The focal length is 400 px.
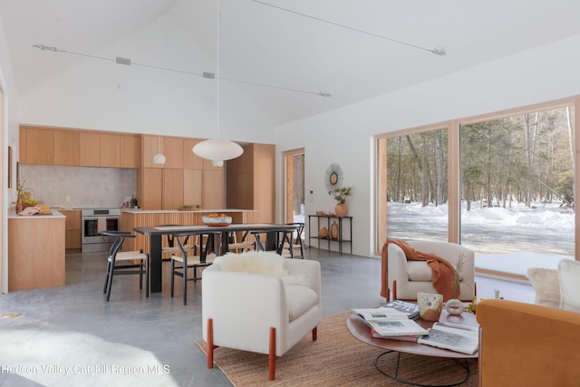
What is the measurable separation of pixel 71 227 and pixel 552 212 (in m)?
8.35

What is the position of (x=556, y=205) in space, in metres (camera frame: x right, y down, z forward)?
(3.30, 0.15, 4.96)

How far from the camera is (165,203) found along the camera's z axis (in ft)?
29.5

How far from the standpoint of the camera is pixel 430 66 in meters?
6.11

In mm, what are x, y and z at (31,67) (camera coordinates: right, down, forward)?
(-4122, -2007, 6391)

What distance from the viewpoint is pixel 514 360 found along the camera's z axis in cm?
165

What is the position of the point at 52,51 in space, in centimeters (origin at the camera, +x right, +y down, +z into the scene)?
(-377, -226, 636)

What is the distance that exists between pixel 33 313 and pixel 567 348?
424 cm

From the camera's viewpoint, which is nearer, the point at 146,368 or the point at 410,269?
the point at 146,368

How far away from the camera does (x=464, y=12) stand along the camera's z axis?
5000mm

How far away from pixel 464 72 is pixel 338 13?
205 cm

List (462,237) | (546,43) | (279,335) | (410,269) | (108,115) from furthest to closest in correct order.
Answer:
(108,115) > (462,237) > (546,43) > (410,269) > (279,335)

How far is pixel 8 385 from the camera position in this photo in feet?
7.75

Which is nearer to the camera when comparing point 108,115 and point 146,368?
point 146,368

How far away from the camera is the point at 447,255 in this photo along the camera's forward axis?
4.16m

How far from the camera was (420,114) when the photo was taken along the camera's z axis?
656 cm

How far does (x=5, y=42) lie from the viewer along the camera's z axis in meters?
4.89

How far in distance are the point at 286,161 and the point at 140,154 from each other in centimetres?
347

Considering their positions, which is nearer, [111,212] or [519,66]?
[519,66]

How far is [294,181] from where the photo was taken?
32.8ft

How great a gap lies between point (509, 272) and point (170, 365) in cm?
467

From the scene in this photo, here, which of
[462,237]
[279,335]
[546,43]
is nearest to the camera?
[279,335]

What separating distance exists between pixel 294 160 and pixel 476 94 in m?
5.01
